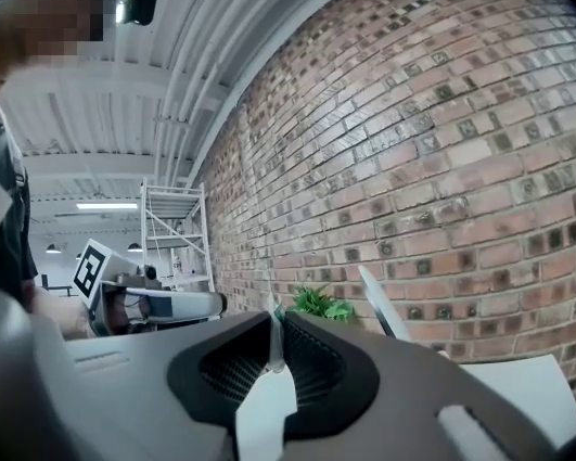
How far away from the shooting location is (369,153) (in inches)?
17.19

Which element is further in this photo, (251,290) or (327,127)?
(251,290)

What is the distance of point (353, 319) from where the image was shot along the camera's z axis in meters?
0.479

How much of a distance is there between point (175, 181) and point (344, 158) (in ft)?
9.282

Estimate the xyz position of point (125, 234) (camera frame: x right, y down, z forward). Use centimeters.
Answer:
(-510.8, 10.6, 379.5)

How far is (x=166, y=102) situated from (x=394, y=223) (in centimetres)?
183.1

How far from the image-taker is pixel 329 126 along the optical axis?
1.731 feet

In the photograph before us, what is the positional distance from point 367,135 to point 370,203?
209 millimetres

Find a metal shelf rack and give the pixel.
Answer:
[173, 240]

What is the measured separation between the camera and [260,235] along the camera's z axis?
2.805 ft

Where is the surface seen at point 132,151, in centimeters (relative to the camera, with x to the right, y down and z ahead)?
(-241.1, -127.6, 180.7)

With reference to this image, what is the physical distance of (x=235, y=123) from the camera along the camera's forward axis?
1067 mm

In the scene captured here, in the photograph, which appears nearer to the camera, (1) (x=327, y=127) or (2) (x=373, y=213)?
(2) (x=373, y=213)

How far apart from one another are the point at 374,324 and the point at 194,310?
506mm

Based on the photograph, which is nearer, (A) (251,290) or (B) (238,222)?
(A) (251,290)

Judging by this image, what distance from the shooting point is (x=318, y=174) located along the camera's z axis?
575 mm

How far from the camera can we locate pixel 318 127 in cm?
56.2

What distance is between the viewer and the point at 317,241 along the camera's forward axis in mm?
590

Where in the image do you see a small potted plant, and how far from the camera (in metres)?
[319, 305], 0.429 metres
